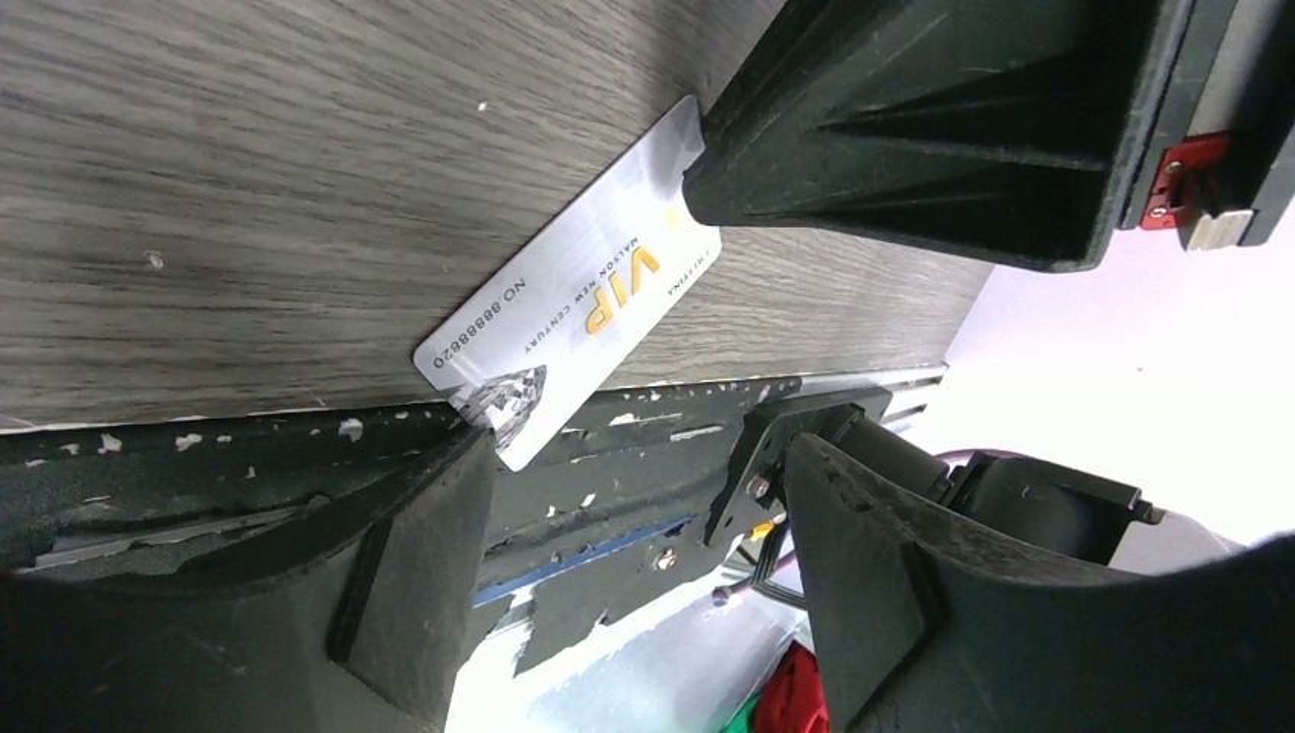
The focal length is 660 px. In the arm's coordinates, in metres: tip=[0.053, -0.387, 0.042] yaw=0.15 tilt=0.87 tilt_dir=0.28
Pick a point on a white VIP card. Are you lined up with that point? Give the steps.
White VIP card: pixel (545, 329)
Spot straight below the gripper: (550, 391)
Offset right in the picture ~ 0.002 m
Offset up in the picture ~ 0.019 m
Picture right, in the arm's axes = (cos(yaw), sin(yaw)) = (cos(0.15), sin(0.15)) = (0.989, 0.149)
Picture up, in the arm's axes = (-sin(yaw), cos(yaw)) = (-0.149, 0.989)
Move = offset right * picture right + offset up * picture up = 0.002 * (0.989, 0.149) + 0.019 * (-0.149, 0.989) = (-0.001, 0.019) m
New position = tip + move = (0.053, -0.387) + (-0.001, 0.019) = (0.052, -0.368) m
Distance to move = sqrt((-0.001)**2 + 0.019**2) = 0.019 m
Lined up (within 0.02 m)? 0.019 < 0.02, so yes
